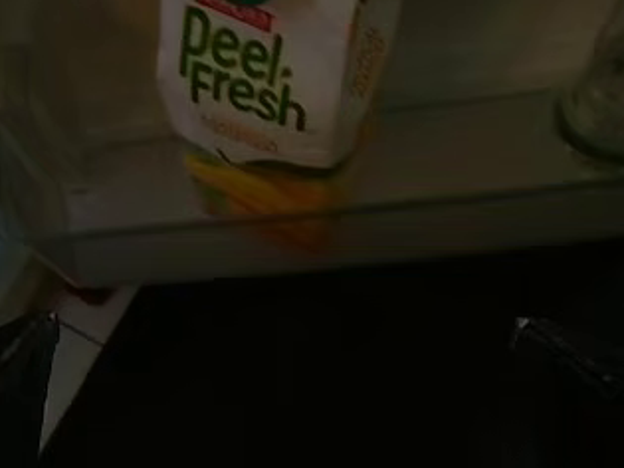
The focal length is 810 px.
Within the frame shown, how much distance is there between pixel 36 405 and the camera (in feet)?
0.323

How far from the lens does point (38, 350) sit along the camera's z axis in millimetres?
99

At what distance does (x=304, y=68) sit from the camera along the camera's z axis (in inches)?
8.79

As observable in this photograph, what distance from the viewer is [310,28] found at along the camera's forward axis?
8.31 inches

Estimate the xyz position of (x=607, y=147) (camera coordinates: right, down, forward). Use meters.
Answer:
(0.114, -0.034, 0.332)

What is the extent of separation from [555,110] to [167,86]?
184 mm

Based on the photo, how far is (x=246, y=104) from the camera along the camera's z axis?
0.245 meters

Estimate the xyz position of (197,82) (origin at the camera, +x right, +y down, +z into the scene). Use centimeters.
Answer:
(-3.5, -4.6, 24.3)

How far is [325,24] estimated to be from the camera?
20.8 centimetres

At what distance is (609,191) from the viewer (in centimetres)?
35.7

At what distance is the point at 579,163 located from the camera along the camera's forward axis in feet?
1.182

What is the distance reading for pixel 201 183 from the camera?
1.034 ft

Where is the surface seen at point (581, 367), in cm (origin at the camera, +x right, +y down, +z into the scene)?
(3.0, 1.5, 9.3)
